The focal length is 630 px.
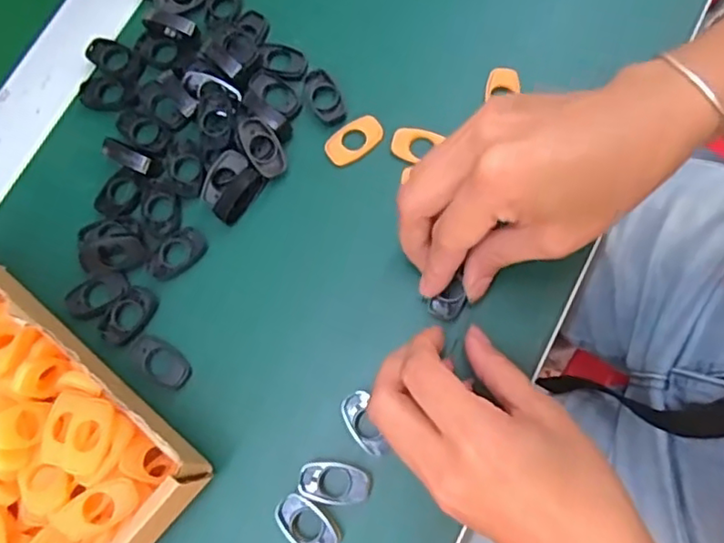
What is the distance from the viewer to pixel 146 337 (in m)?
0.33

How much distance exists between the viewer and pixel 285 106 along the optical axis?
351 mm

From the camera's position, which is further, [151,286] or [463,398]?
[151,286]

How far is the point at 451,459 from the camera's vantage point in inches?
9.76

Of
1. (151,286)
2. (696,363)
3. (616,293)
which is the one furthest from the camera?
(616,293)

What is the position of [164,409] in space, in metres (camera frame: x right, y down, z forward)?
(-0.097, 0.068, 0.319)

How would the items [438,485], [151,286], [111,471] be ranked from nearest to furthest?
[438,485], [111,471], [151,286]

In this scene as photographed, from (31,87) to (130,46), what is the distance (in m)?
0.06

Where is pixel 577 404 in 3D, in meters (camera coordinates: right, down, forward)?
(0.171, 0.106, 0.492)

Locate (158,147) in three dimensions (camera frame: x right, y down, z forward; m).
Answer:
(-0.111, -0.068, 0.354)

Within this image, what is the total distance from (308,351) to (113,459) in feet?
0.34

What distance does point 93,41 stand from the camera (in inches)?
14.56

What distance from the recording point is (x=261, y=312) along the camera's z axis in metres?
0.34

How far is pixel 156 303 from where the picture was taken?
1.092 ft

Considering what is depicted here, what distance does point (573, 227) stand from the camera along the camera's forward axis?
10.35 inches

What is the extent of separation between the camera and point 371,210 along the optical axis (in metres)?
0.34

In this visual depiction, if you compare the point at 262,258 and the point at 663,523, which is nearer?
the point at 262,258

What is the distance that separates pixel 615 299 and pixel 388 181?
248 millimetres

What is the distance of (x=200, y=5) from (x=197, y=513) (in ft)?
0.91

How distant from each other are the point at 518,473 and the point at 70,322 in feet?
0.77

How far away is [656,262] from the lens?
1.509 ft

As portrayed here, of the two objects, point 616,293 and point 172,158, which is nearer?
point 172,158

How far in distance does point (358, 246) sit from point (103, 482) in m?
0.17
